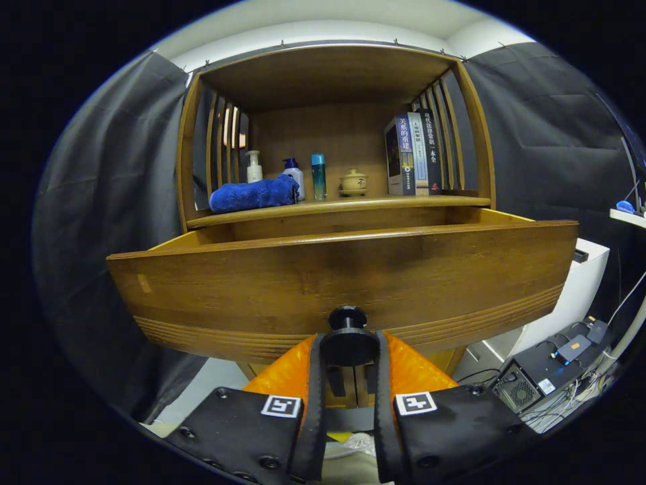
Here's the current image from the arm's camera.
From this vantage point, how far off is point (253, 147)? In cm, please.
62.3 cm
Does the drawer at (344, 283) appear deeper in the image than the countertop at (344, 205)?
No
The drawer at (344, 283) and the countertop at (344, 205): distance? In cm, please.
19.6 cm
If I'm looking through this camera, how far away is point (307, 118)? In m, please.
0.594 m
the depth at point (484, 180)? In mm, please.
295 mm
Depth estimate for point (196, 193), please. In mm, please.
1033 mm
